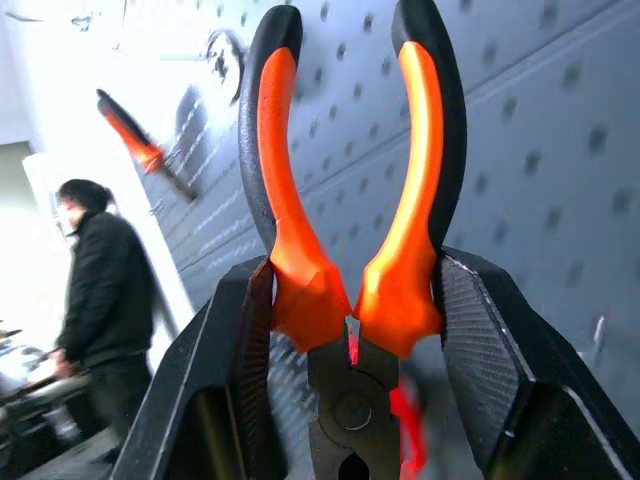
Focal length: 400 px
4.1 cm — is the surface at x=431, y=298 closer than that to the camera?
Answer: no
What's the z-distance of the surface at x=417, y=322 from the camera, in centimeters? Reply in plain English.
Answer: About 8.7 cm.
closest to cam between the surface at x=262, y=121 and the surface at x=566, y=227? Reply in plain English.
Answer: Going with the surface at x=262, y=121.
Tell me the distance from the viewpoint to the surface at x=292, y=30. Give it in centimeters. Reply in plain English.
Answer: Depth: 9.9 cm.
how much further is the surface at x=601, y=156 than the surface at x=459, y=302 from the cam
Give it in centimeters. Reply in plain English.
Answer: Estimated 6.9 cm.
